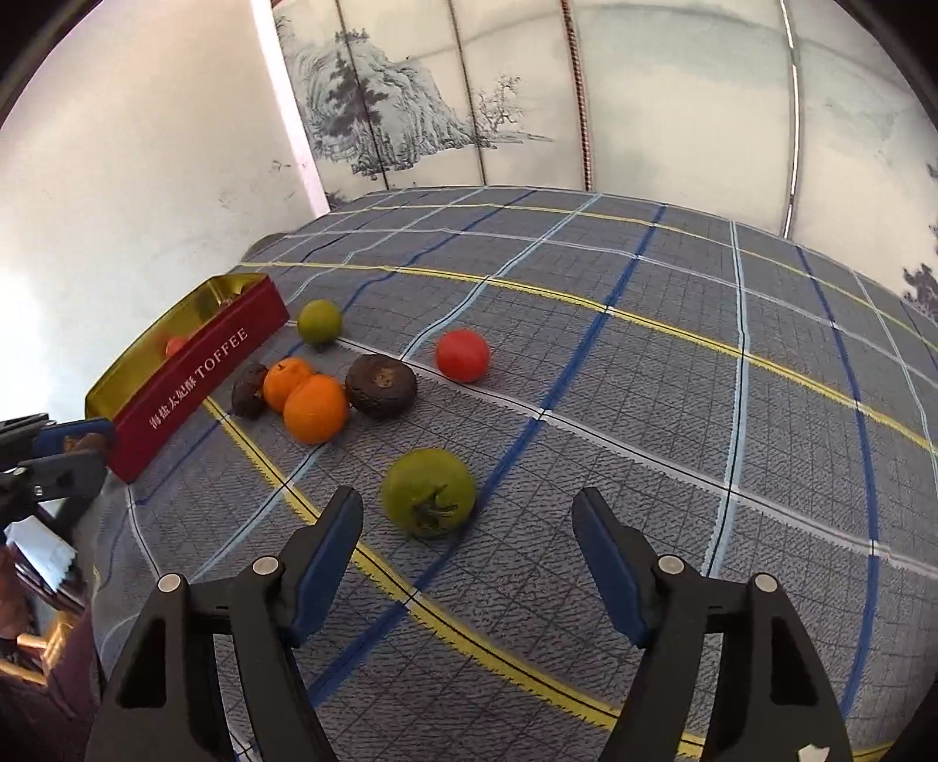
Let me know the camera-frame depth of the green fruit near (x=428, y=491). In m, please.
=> Maybe 0.128 m.
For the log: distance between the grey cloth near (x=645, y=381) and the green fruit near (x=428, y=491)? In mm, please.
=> Looks like 134 mm.
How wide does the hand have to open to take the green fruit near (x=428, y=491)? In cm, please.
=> That'd be about 3.7 cm.
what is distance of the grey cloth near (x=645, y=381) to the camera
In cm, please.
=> About 18.4 cm.
